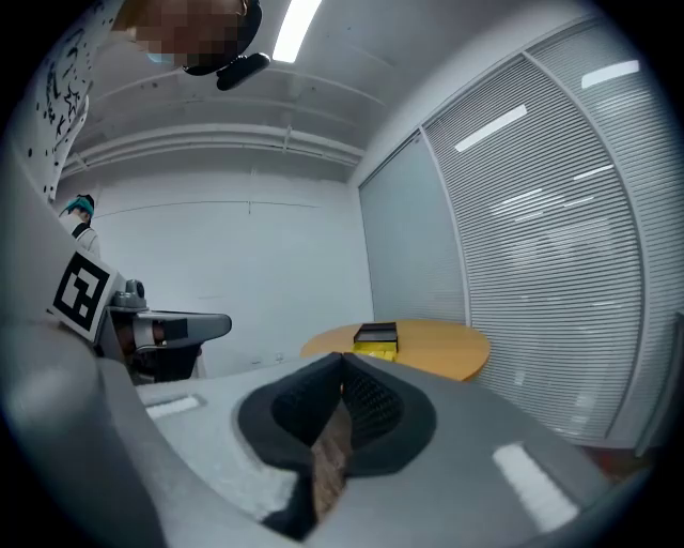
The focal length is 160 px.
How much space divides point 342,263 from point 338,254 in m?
0.144

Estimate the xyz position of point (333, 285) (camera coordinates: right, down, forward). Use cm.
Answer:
(-11.3, 14.9, 208.8)

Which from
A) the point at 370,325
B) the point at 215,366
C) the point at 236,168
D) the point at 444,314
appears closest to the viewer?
the point at 370,325

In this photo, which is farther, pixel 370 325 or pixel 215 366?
pixel 215 366

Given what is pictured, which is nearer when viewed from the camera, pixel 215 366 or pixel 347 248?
pixel 215 366

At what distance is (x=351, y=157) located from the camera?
205.6cm

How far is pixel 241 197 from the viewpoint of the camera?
1.753 metres

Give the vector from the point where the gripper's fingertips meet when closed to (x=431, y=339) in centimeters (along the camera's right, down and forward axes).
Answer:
(46.8, 29.1, 63.9)

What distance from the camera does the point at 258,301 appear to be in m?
1.675

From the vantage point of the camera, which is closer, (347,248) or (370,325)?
(370,325)

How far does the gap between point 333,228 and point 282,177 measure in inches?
41.82

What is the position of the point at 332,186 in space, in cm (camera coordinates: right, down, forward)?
(-15.3, -136.5, 235.0)

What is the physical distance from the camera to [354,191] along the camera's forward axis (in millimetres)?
2264

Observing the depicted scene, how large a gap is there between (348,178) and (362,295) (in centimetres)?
188.2

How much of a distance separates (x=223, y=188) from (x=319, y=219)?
53.11 inches

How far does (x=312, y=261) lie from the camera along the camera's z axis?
201.9 cm

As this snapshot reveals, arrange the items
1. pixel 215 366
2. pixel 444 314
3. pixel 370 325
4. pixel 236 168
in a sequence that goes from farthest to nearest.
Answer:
1. pixel 236 168
2. pixel 215 366
3. pixel 444 314
4. pixel 370 325

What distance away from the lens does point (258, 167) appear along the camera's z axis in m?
1.899

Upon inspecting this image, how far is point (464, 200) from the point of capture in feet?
3.061

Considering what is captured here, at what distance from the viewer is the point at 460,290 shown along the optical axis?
1.012 m

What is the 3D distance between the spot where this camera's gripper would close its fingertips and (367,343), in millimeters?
684

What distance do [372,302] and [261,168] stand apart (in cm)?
240.5

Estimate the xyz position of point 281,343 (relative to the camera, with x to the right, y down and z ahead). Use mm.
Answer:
(-698, 792, 1699)

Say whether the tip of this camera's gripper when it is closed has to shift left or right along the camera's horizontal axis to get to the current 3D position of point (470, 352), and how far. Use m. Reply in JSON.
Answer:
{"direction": "right", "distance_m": 0.519}

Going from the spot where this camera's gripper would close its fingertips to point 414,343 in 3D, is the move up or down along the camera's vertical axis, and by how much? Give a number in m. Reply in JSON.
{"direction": "down", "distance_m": 0.303}

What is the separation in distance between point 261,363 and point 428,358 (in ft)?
5.697

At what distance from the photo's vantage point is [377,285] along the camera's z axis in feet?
6.211
